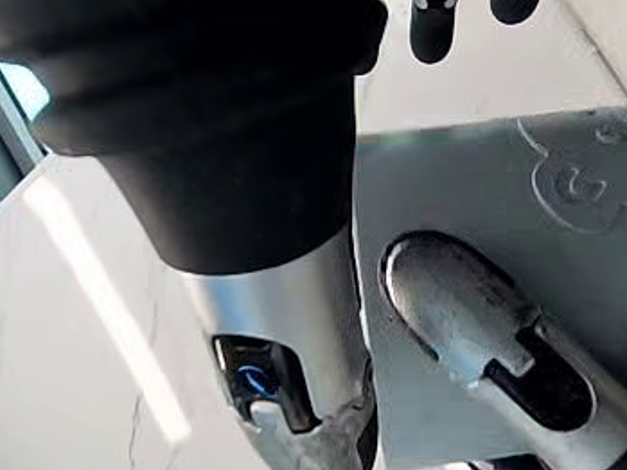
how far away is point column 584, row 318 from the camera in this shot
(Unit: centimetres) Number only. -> 9.4
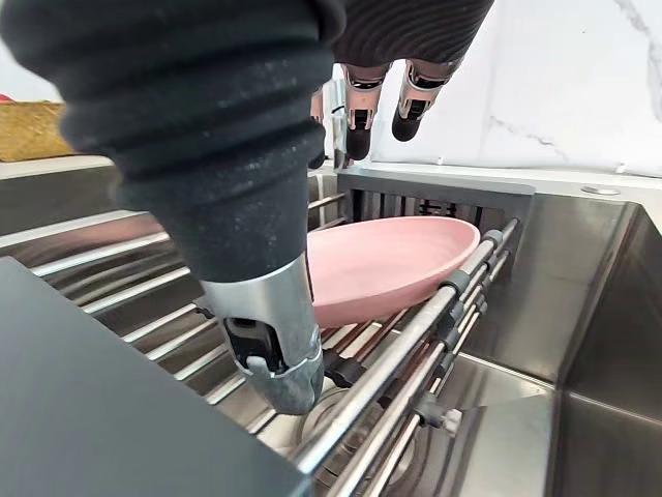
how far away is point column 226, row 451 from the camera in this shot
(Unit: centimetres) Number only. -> 5.9
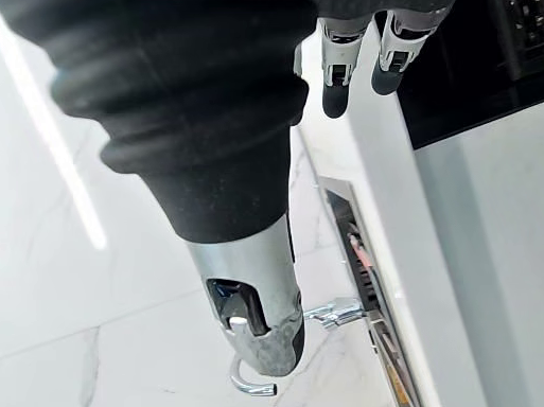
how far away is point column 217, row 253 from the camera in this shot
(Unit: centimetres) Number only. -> 6.7
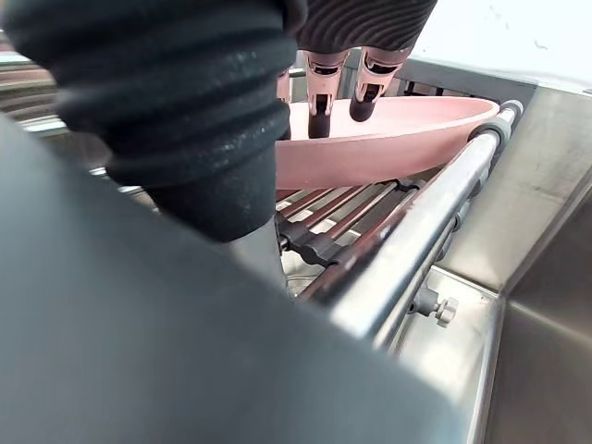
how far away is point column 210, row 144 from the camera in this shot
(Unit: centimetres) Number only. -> 5.1
